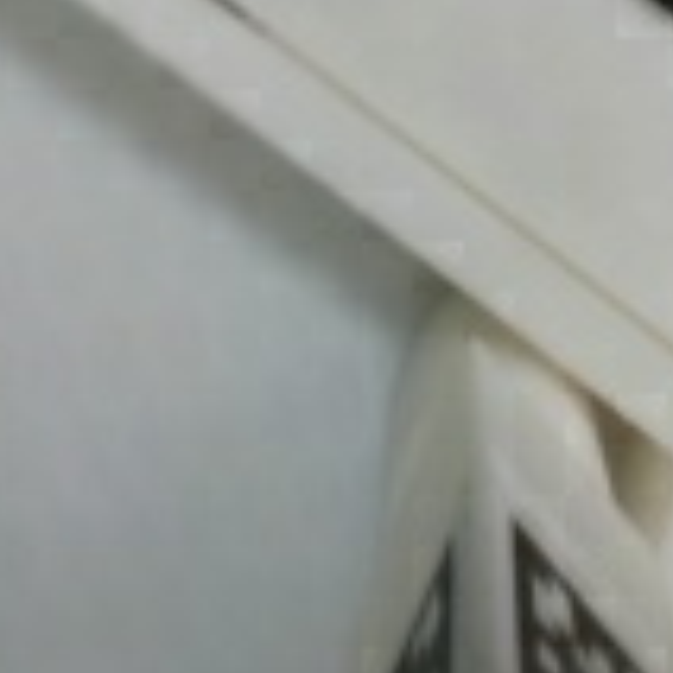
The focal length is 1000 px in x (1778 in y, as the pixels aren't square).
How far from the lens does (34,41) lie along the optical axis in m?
0.16

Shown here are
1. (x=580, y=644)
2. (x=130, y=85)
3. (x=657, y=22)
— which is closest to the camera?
(x=580, y=644)

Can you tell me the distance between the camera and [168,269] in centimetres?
16.1

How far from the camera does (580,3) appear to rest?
0.12 m

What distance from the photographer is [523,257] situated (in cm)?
12.6

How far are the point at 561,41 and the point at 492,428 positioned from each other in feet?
0.09

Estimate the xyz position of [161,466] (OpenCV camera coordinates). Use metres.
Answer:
(-0.028, 0.012, 0.167)

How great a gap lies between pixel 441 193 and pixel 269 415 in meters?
0.05

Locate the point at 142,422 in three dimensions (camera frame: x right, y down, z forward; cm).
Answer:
(-3.0, 0.8, 16.5)

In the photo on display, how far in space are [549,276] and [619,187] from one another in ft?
0.04

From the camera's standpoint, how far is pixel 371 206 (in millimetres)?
128

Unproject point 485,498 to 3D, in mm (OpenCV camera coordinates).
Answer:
(15, 9, 103)

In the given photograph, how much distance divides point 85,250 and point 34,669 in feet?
0.14

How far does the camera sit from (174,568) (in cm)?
16.9

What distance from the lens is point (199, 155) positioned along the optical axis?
157mm

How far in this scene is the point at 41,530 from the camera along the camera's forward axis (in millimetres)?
170

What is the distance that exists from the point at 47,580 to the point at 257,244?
0.05 meters

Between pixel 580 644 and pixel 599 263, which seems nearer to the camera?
pixel 580 644

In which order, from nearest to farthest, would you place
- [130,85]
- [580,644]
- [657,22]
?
1. [580,644]
2. [657,22]
3. [130,85]

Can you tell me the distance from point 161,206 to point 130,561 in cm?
3.4

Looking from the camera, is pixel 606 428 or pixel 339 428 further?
pixel 339 428

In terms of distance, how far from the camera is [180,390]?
16.4 cm

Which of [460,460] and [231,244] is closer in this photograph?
[460,460]
